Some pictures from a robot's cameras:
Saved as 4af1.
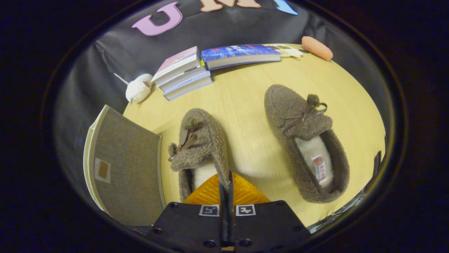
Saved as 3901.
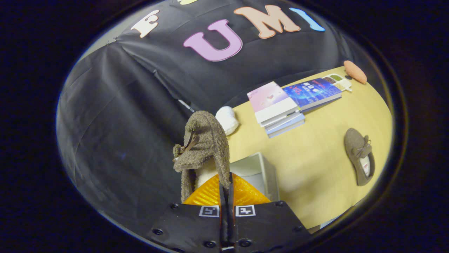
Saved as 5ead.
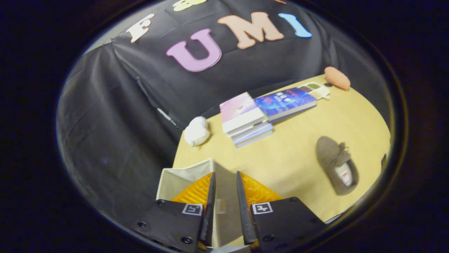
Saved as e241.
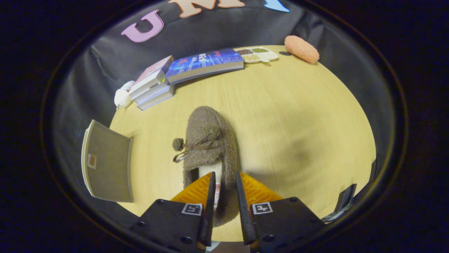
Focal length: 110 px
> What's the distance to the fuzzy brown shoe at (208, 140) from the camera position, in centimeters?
15.9
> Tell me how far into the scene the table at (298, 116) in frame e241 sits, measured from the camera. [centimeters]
21.8
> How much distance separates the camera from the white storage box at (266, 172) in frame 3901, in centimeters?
22.1
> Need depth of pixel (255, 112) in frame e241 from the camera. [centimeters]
24.7
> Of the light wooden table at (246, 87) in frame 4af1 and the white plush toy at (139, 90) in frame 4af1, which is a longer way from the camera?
white plush toy
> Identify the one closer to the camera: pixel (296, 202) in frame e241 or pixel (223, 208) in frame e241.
pixel (296, 202) in frame e241
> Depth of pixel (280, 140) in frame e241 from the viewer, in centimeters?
20.6
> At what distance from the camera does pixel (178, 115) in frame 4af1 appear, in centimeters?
30.0
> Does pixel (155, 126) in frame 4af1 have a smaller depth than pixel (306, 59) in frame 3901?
Yep
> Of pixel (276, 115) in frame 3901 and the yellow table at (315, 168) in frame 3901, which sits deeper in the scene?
pixel (276, 115) in frame 3901
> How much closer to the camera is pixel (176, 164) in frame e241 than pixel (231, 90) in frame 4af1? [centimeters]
5.8
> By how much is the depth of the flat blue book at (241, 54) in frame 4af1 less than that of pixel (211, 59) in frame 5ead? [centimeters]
28.9
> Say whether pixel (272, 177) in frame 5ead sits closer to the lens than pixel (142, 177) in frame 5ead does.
Yep
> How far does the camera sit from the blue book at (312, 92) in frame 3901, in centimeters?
37.1
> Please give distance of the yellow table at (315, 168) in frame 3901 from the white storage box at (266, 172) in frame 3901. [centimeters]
20.5
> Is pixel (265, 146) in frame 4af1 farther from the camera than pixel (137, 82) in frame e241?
Nope
